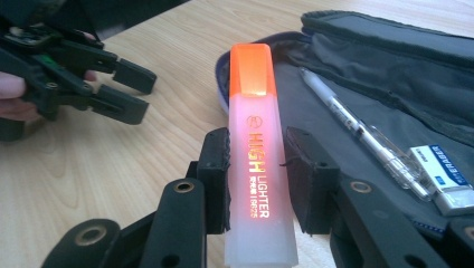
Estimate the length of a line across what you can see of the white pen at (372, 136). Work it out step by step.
Real size ~ 13.2 cm
Opposite edges: (313, 72), (429, 198)
Size in pixels = sqrt((429 - 313)**2 + (198 - 72)**2) = 171 px
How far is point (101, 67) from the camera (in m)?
0.238
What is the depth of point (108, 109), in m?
0.195
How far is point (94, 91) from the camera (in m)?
0.281
